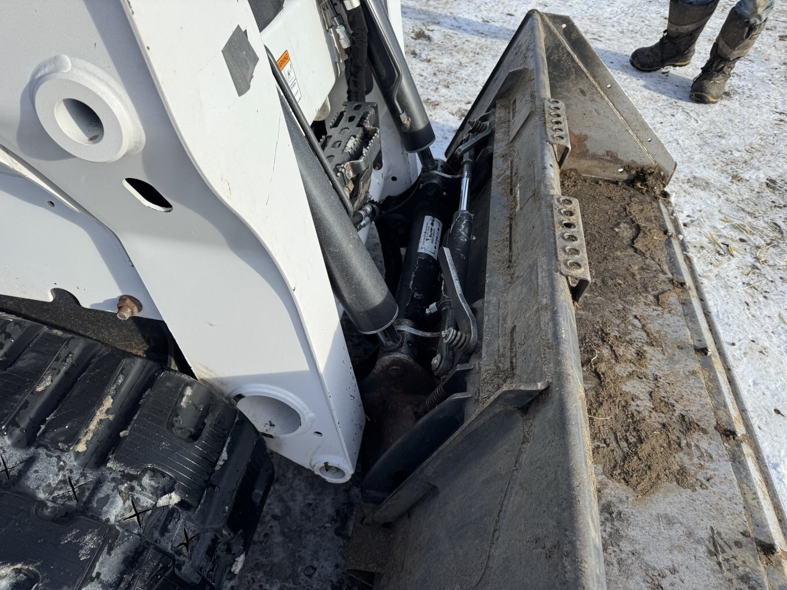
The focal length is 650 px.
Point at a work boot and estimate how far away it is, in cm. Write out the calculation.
Pixel: (724, 57)
Opposite edges: (698, 101), (746, 21)
Size in pixels = sqrt((746 - 698)**2 + (101 - 21)**2) = 93 px
True size ~ 29.0 cm
Depth = focal length * true size / size in pixels = 650 * 29.0 / 93 = 202.7 cm
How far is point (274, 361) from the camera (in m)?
0.853
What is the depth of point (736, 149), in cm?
189.9
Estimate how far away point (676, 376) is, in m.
1.051
